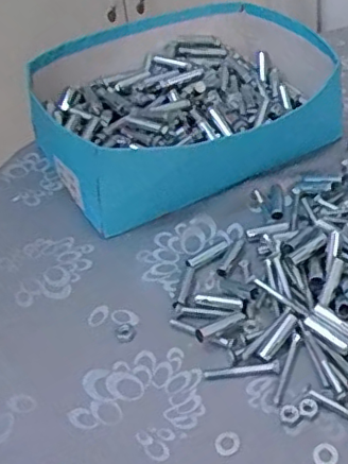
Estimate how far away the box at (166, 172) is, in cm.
68.4
